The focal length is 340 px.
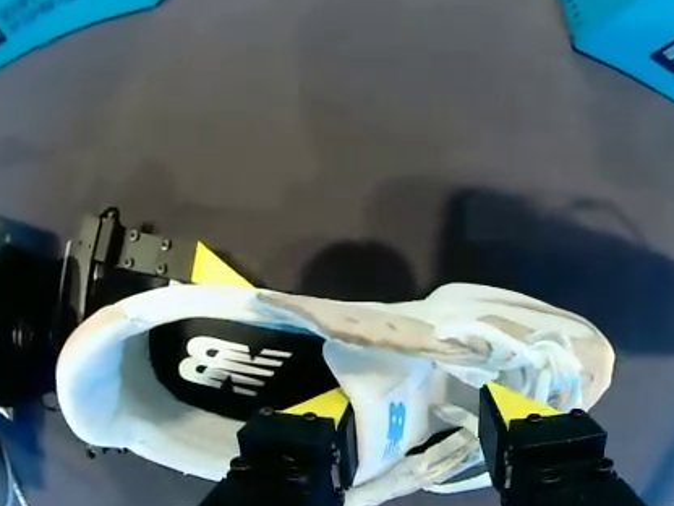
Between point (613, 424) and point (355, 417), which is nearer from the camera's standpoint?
point (355, 417)

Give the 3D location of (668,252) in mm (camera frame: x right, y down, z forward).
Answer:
(320, -3, 217)

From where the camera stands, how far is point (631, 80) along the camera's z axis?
0.776 ft

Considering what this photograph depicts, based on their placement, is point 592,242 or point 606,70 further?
point 606,70

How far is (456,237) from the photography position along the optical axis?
0.698 feet

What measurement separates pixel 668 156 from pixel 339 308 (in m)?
0.394

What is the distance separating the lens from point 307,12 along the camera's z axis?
0.228 m

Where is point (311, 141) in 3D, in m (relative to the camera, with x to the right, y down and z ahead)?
(-0.019, -0.072, 0.216)

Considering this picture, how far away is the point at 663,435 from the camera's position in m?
0.196

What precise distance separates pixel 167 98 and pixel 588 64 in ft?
1.255

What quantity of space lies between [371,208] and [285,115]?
0.087m

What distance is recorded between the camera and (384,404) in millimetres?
107

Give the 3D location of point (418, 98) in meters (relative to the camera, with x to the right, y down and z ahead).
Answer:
(0.054, -0.112, 0.222)

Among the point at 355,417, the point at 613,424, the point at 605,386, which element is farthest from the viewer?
the point at 613,424

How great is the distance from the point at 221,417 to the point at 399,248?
0.478 feet

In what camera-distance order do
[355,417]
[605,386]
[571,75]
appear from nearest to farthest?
[355,417]
[605,386]
[571,75]

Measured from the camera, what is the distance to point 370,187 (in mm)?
214

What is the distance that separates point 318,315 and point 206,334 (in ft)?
0.290

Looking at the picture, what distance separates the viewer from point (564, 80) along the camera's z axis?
23.0 centimetres

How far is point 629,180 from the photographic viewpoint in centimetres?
22.2

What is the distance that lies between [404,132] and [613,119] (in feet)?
0.715

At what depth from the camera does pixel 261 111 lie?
21.8 cm
